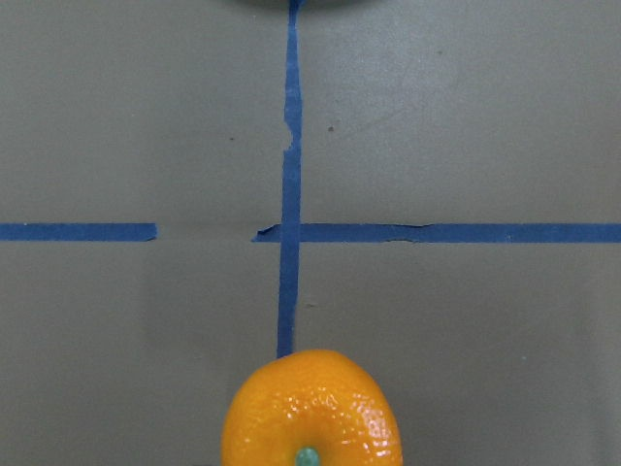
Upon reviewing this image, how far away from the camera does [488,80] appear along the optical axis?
0.24 meters

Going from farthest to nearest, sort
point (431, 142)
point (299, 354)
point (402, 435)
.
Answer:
point (431, 142), point (402, 435), point (299, 354)

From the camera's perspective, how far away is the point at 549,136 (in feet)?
0.78

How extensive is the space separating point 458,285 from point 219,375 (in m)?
0.13

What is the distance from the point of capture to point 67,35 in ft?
0.87

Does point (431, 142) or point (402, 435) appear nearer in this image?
point (402, 435)

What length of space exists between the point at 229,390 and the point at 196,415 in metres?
0.02

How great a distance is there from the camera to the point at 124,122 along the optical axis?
0.25m

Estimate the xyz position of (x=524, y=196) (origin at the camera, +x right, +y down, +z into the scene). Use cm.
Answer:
(11.0, -1.8, 23.3)

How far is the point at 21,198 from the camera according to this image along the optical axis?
0.25m

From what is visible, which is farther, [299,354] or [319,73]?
[319,73]

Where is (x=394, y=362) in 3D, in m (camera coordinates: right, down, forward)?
(0.041, 0.065, 0.224)

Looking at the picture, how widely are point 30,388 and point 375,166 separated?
0.22 metres

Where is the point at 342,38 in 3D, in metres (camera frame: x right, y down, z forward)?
(0.017, -0.109, 0.254)

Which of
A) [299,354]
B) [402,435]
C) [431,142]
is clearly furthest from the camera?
[431,142]

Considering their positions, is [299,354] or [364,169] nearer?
[299,354]

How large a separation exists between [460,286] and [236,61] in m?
0.17

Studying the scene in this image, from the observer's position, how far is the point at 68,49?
0.26m

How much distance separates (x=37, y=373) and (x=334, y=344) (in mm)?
157

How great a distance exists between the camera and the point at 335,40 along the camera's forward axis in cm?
25.4

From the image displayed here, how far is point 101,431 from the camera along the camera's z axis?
0.23 meters

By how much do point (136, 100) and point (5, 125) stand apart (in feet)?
0.26

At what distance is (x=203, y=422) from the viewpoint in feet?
0.74
